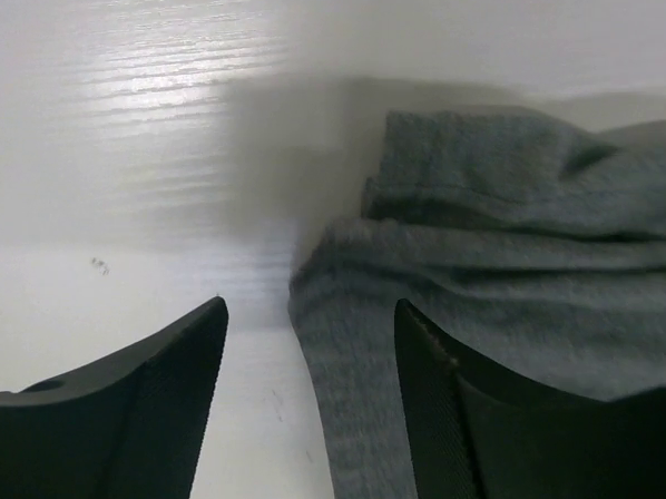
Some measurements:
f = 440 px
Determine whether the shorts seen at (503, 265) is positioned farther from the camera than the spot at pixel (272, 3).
yes
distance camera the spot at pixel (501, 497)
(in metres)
0.062
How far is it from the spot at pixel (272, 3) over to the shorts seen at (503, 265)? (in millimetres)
117
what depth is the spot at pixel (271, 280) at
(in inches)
6.9
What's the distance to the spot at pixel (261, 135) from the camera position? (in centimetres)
15.1
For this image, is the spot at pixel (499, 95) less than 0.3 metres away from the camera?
yes
